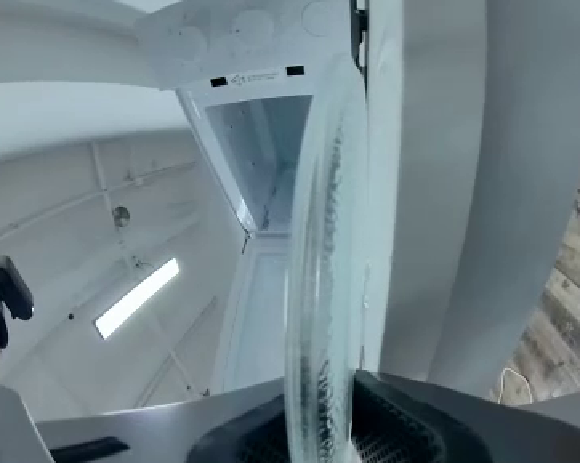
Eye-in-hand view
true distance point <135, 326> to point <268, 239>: 3.102 meters
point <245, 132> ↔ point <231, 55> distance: 0.258 meters
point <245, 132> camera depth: 0.504 meters
